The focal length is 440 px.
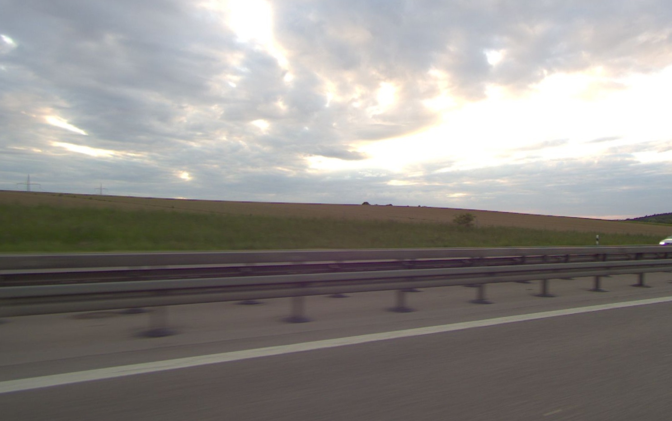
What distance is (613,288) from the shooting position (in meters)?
10.8

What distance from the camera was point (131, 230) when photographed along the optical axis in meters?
25.1

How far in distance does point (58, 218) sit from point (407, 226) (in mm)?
24499

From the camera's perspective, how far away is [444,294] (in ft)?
32.6

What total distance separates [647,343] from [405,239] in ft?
83.5

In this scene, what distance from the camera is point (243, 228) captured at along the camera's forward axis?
28528mm

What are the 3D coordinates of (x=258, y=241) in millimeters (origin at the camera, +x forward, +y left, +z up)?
(26138, 4456, -1703)

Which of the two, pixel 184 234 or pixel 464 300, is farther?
pixel 184 234

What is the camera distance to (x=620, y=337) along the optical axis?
5.72m

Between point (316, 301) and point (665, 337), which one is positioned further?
point (316, 301)

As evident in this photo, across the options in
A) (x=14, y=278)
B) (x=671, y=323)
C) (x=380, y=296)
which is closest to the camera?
(x=671, y=323)

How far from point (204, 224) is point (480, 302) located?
2317 centimetres

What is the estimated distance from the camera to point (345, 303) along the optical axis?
28.1 feet

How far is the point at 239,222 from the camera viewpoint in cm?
3026

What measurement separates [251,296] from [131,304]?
58.3 inches

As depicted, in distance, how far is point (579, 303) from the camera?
8392 mm

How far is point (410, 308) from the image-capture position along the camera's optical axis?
781cm

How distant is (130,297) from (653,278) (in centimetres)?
1482

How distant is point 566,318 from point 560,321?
26 cm

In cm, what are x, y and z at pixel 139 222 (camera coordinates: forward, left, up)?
(2735, 1164, -71)

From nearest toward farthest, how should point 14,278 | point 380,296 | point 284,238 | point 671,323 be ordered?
1. point 671,323
2. point 14,278
3. point 380,296
4. point 284,238

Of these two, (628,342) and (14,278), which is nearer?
(628,342)

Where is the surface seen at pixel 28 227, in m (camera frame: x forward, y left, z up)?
(21.62, 14.15, -0.78)
